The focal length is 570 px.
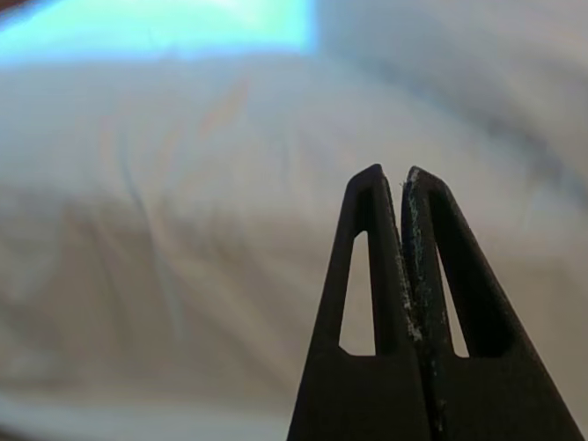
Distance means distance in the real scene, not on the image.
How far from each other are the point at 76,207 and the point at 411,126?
0.26 meters

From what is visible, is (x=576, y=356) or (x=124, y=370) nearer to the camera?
(x=576, y=356)

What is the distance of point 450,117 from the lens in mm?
430

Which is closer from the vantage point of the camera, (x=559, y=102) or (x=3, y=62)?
(x=559, y=102)

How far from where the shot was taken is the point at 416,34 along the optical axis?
441 mm

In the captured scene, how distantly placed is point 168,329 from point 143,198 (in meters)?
0.11

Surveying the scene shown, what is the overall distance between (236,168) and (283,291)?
9.7cm

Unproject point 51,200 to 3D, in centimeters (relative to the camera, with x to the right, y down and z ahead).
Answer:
(-18.1, -1.6, 45.1)

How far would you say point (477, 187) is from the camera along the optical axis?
384mm

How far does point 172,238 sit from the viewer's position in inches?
16.88

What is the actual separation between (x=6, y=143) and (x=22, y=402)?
0.24 m

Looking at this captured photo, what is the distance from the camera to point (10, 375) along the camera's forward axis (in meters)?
0.54

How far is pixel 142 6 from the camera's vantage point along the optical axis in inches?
27.84

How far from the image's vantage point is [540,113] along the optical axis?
357 millimetres

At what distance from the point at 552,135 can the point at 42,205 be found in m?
0.38

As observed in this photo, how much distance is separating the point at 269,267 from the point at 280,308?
3.6 centimetres

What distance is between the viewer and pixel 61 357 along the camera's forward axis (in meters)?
0.52

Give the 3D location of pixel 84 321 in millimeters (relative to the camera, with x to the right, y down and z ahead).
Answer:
(-172, 84, 496)

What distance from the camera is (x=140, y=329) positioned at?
486mm

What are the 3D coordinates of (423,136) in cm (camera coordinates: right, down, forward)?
(9.8, -6.3, 41.9)

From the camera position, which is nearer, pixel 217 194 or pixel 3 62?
pixel 217 194
